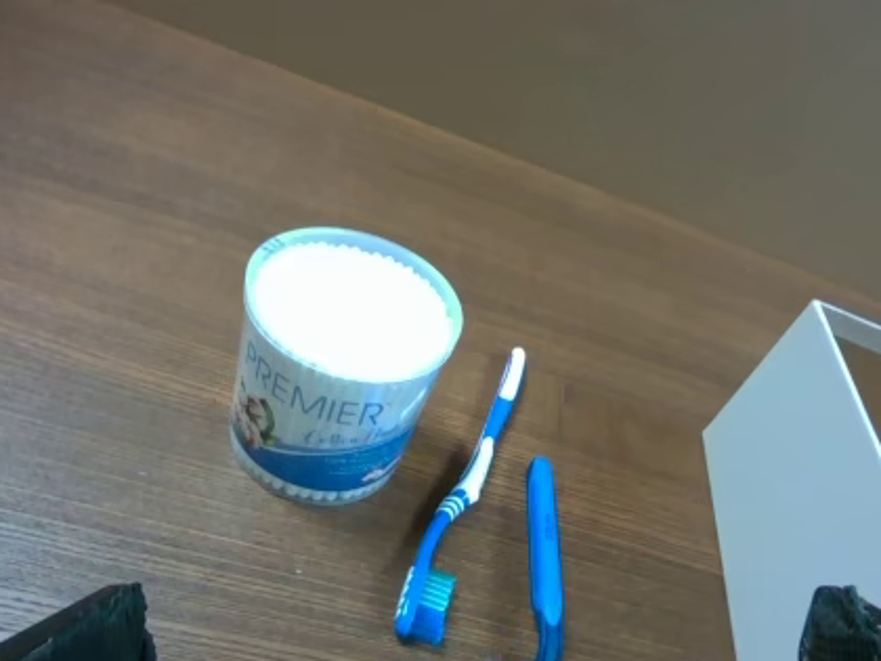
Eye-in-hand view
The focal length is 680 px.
Do you know how wide the container near <321, 422> is?
Answer:
67 millimetres
I'd like the real length of the container near <321, 422>, please.
Answer:
108 millimetres
